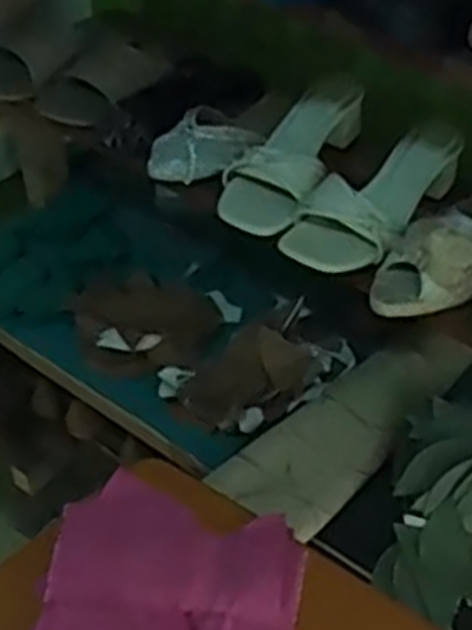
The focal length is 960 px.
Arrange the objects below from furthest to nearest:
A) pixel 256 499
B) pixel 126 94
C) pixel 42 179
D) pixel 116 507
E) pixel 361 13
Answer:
pixel 42 179
pixel 126 94
pixel 256 499
pixel 116 507
pixel 361 13

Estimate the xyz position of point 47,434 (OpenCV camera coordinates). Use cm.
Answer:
(-29.6, 18.7, 149.9)

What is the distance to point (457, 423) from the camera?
983 millimetres

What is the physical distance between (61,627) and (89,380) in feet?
1.432

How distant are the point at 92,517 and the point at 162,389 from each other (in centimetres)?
28.3

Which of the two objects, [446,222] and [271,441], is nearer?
[446,222]

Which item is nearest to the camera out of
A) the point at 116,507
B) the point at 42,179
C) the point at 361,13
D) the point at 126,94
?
the point at 361,13

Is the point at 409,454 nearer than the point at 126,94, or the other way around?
the point at 409,454

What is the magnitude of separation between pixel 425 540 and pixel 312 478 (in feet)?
0.427

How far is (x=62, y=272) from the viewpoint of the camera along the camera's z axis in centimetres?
128.1

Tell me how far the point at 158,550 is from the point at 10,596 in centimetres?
13.2

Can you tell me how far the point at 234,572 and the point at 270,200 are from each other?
36.7 centimetres

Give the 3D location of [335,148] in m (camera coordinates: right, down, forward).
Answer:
(0.107, -0.176, 1.052)

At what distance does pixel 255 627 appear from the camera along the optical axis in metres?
0.787

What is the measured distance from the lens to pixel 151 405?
3.693ft

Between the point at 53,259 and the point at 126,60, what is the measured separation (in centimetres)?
28.9

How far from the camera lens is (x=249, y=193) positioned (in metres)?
0.969

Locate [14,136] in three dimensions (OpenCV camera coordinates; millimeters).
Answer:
(-285, -228, 1269)

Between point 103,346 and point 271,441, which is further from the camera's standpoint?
point 103,346

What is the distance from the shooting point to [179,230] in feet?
4.324

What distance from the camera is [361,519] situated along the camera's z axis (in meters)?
0.971

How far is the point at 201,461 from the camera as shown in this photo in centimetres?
106.3

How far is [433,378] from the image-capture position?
1.076 m
